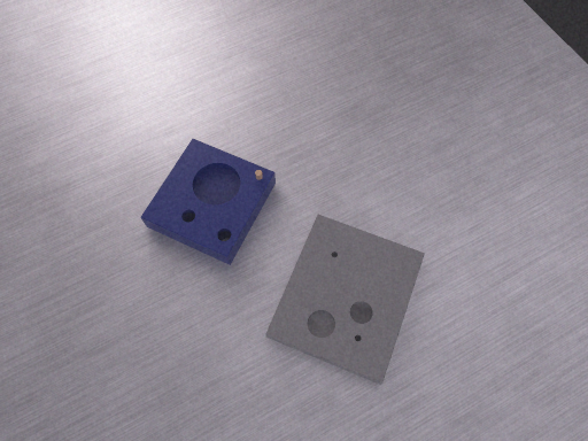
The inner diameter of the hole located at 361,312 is 0.02 m.
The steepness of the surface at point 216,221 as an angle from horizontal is 0°.
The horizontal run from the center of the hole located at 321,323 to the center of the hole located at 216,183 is 0.15 m.
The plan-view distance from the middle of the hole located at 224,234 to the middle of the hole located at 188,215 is 0.04 m.
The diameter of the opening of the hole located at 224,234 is 0.01 m.
